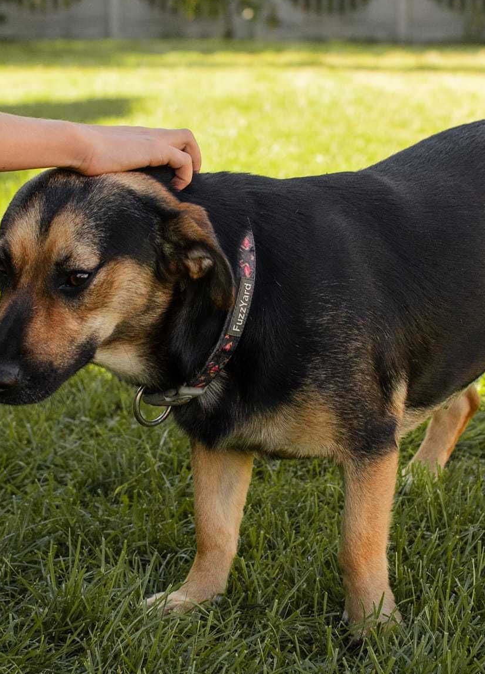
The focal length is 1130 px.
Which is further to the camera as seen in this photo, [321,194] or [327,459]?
[327,459]

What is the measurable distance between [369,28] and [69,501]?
2794 centimetres

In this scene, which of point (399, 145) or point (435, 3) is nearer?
point (399, 145)

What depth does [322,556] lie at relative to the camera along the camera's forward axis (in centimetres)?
296

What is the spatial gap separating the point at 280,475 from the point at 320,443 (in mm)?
887

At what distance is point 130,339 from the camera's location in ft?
8.55

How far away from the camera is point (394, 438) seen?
106 inches

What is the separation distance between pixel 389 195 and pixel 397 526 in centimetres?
91

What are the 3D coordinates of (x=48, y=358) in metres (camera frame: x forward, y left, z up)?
(2.39, 0.41, -0.05)

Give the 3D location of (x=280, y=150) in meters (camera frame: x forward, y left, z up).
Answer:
(8.45, -0.28, 1.38)

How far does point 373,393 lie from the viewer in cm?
267

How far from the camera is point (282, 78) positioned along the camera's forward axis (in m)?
15.7

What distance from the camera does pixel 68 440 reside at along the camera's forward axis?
374 cm

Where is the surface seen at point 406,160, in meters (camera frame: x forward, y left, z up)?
(3.22, -0.47, 0.50)

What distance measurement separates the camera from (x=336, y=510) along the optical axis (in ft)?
10.8

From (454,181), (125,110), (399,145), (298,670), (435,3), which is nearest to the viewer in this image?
(298,670)

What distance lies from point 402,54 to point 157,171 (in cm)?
2115

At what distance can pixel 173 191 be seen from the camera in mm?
2581

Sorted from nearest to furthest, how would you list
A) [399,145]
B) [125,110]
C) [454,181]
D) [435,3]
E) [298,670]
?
[298,670] < [454,181] < [399,145] < [125,110] < [435,3]

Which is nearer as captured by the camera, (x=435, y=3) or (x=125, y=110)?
(x=125, y=110)

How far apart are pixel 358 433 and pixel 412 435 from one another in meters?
1.43

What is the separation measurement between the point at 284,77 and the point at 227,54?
5.84m

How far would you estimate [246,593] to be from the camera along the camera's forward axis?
284 centimetres
